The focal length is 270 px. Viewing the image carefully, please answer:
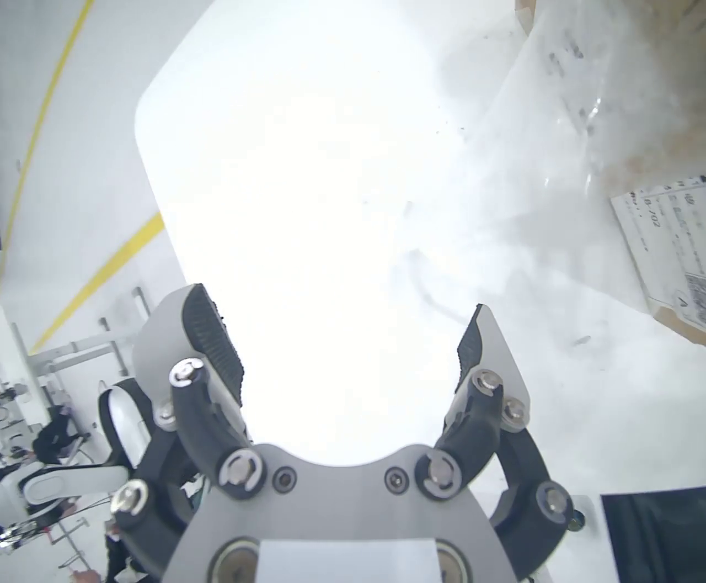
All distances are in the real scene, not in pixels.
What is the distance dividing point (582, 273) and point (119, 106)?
2043 millimetres

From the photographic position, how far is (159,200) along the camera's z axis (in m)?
0.380

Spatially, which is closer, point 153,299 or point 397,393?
point 397,393

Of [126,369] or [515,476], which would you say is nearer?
[515,476]

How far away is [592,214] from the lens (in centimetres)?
17.3

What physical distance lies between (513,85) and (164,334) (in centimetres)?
25.9

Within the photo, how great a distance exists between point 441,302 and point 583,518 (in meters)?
0.585

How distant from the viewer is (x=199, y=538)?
0.052 metres

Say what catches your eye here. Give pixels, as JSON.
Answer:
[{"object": "translucent film", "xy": [551, 110]}, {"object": "white printed label", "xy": [669, 249]}]

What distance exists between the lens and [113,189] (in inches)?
58.65

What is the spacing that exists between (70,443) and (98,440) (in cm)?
41.7

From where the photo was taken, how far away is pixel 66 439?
98.25 inches

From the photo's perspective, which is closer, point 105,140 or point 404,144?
point 404,144

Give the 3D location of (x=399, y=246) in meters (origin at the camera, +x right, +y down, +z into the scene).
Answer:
(0.050, -0.043, 0.240)

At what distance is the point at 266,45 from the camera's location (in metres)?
0.250

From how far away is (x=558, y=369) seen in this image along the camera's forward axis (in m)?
0.205

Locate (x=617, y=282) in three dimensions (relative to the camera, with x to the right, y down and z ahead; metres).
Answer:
(0.195, -0.008, 0.175)

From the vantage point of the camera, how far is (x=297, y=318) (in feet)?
1.022
